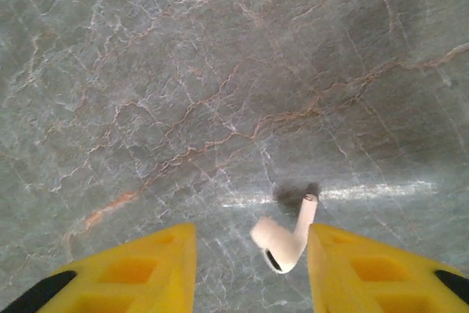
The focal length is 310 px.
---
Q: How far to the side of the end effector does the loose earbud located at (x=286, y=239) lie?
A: 1.4 cm to the right
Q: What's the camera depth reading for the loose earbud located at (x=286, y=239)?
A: around 12.4 cm
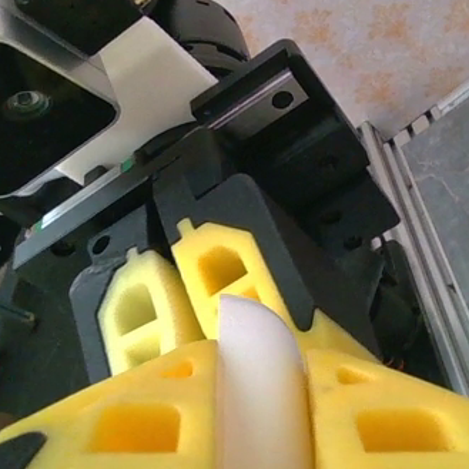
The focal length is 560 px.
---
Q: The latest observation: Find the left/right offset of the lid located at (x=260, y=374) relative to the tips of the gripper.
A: 0.2 cm to the left
